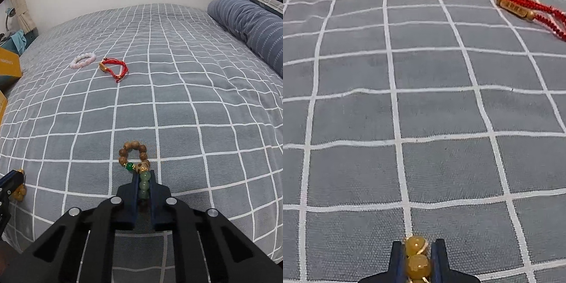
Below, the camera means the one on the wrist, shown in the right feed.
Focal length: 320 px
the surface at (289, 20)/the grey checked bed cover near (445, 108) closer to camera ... the grey checked bed cover near (445, 108)
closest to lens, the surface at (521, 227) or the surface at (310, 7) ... the surface at (521, 227)
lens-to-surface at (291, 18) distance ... 248 mm
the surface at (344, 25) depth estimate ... 231 mm
